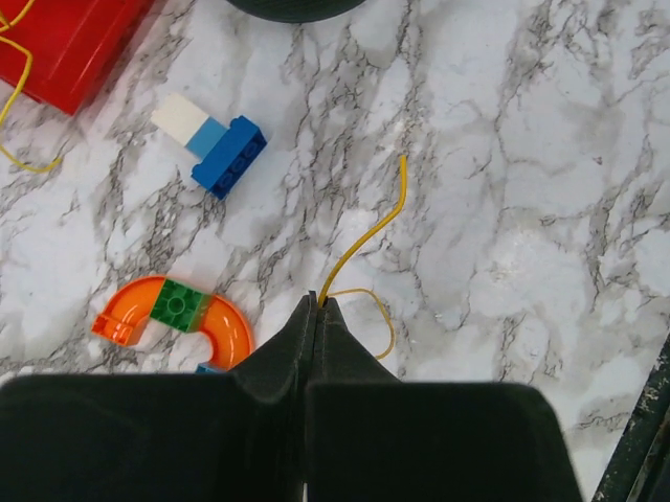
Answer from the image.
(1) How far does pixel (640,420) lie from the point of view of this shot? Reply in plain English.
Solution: From the viewpoint of this photo, pixel (640,420) is 31.7 cm away.
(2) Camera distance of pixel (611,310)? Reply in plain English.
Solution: The image puts pixel (611,310) at a depth of 32.6 cm.
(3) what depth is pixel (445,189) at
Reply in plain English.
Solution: Looking through the camera, pixel (445,189) is about 34.3 cm away.
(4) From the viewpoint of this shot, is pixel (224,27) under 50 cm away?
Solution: yes
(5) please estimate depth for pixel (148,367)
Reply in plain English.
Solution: The estimated depth of pixel (148,367) from the camera is 33.2 cm.
